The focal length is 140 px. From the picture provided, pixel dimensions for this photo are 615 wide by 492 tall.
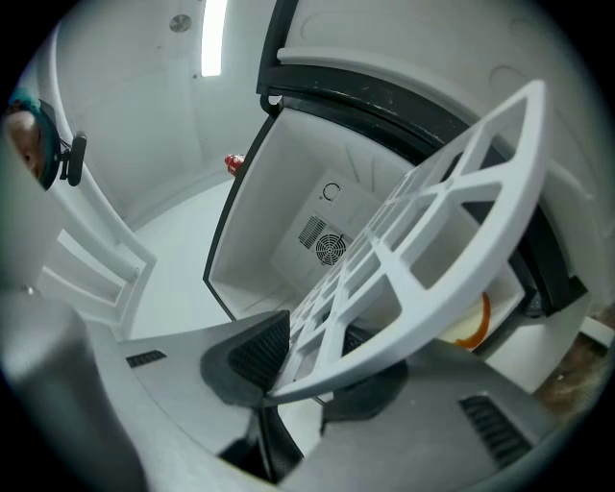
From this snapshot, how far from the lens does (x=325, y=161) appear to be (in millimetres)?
304

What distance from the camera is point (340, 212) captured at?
13.92 inches

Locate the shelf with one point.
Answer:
(432, 279)

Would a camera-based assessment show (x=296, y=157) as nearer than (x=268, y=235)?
Yes

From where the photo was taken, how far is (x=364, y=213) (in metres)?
0.329

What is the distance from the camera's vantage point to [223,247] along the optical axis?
0.264 meters

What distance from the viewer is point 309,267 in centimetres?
40.8

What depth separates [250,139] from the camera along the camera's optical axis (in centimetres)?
195.6

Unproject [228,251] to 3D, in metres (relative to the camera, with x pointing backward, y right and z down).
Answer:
(-0.280, -0.167, 0.015)

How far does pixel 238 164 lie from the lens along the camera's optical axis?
27.9cm

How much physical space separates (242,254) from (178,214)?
1385 mm

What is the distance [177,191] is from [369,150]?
208.9 cm

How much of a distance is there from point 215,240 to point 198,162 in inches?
83.40

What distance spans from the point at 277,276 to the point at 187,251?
37.74 inches

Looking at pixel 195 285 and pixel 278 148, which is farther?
pixel 195 285

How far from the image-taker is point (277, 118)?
17.4 cm

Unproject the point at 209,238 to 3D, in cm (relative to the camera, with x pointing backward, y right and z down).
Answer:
(-101.6, -78.5, -4.1)
